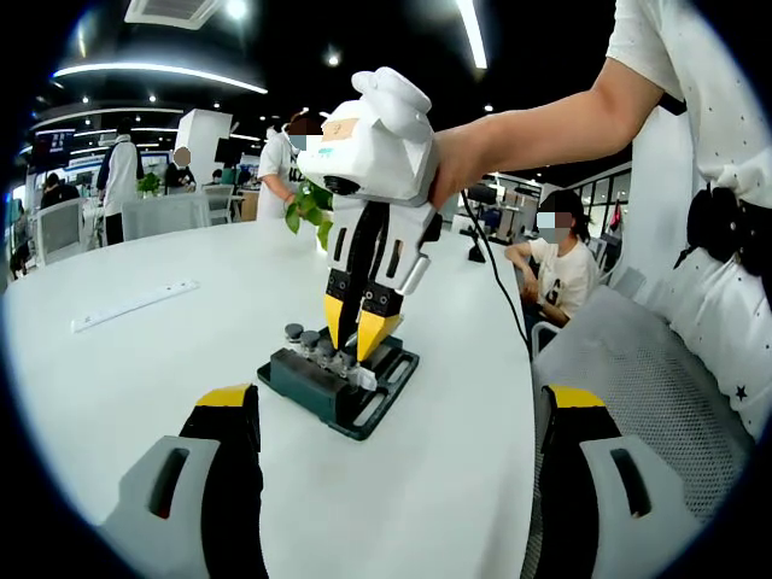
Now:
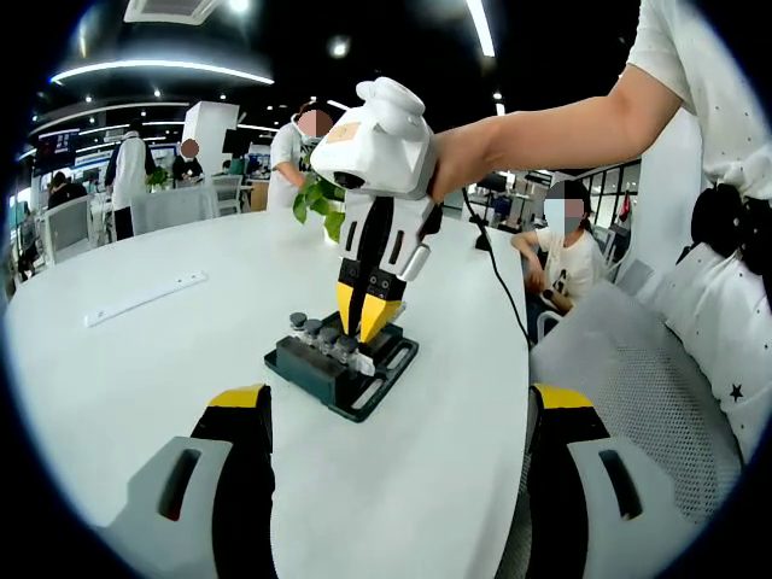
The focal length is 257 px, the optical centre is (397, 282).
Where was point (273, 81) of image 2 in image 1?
[266, 90]
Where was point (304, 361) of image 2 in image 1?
[301, 375]
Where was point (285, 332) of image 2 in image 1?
[280, 344]
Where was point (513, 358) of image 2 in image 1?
[514, 369]
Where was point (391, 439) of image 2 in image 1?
[396, 457]
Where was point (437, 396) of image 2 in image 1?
[441, 409]
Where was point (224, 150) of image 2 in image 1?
[217, 159]
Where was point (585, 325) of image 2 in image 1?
[587, 330]
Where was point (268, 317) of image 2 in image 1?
[260, 326]
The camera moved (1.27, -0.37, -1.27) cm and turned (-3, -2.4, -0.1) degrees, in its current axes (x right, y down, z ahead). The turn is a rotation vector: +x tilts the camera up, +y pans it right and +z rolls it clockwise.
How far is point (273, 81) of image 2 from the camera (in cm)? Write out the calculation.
In image 1: (266, 90)
Lens distortion: too large to triangulate
Depth ≈ 324.2 cm
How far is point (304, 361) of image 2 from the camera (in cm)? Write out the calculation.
In image 1: (301, 375)
Lens distortion: too large to triangulate
Depth ≈ 22.5 cm
